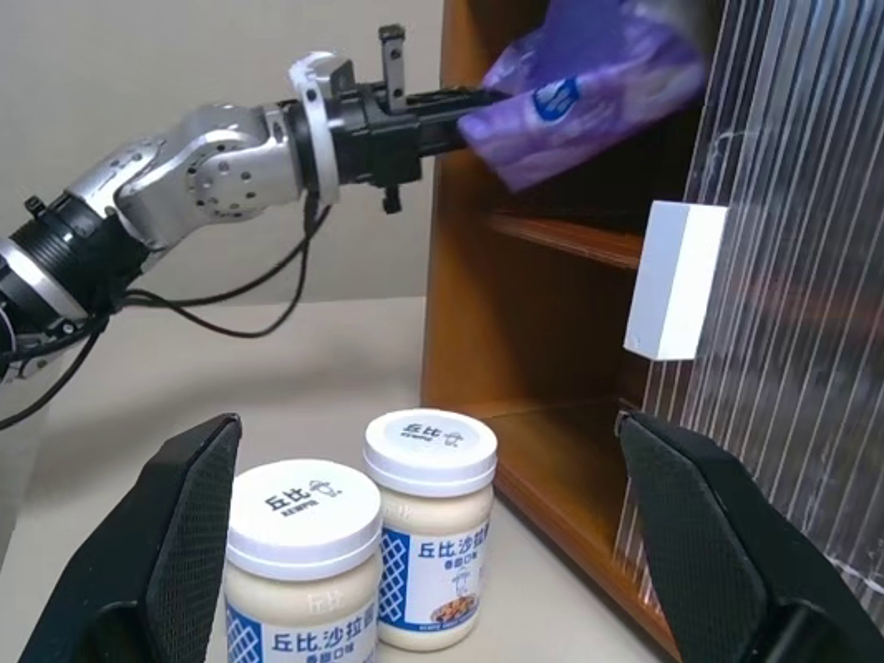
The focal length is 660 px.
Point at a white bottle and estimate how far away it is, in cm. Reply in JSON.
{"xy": [428, 456], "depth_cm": 24.9}
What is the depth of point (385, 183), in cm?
36.7
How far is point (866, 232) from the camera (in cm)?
17.9
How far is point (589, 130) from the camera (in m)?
0.302
